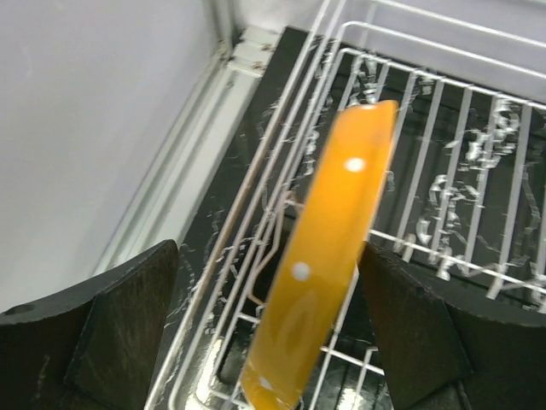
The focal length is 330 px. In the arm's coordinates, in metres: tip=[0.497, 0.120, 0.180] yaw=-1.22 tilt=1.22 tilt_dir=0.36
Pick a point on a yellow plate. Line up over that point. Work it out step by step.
Yellow plate: at (322, 251)
Spot straight below the gripper: (272, 291)
Gap right in the image ~ 0.020 m
Gap up in the image ~ -0.006 m, ignoring height (the point only appears above the landing spot because of the viewpoint)
Image right, in the arm's axes = (cos(yaw), sin(yaw)) = (cos(-1.22), sin(-1.22)) = (0.344, -0.939)
Image up, in the arm's axes = (-sin(yaw), cos(yaw)) = (0.939, 0.344)
Move = gap right * image right + gap up * image up = 0.020 * (0.344, -0.939) + (-0.006) * (0.939, 0.344) = (0.001, -0.021) m
Target = tip + move = (0.497, 0.120) + (0.001, -0.021) = (0.498, 0.099) m
Distance to move = sqrt(0.001**2 + (-0.021)**2) = 0.021 m
Already lined up (within 0.02 m)? 0.021 >= 0.02, so no
